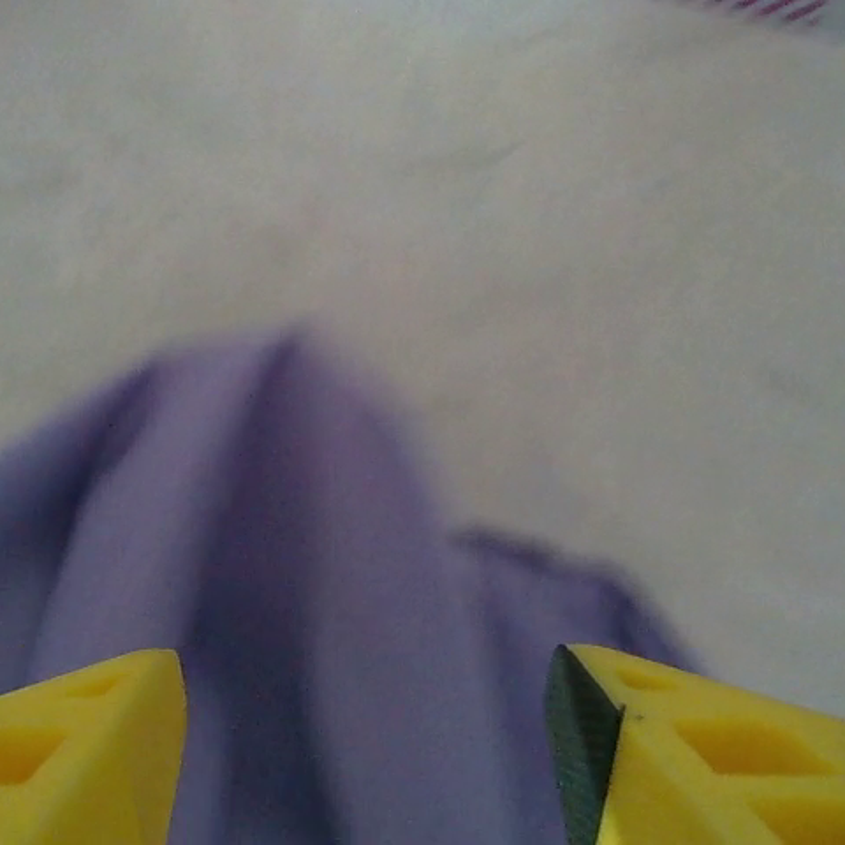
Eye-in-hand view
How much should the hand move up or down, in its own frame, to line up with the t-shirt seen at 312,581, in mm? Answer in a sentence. The up/down move of the end effector in its own frame that lines it up with the t-shirt seen at 312,581 is 104 mm down.
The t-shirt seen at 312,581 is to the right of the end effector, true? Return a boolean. false
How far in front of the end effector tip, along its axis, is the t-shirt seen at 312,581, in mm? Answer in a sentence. For the fingertips to be even with the t-shirt seen at 312,581, the arm must advance 150 mm.
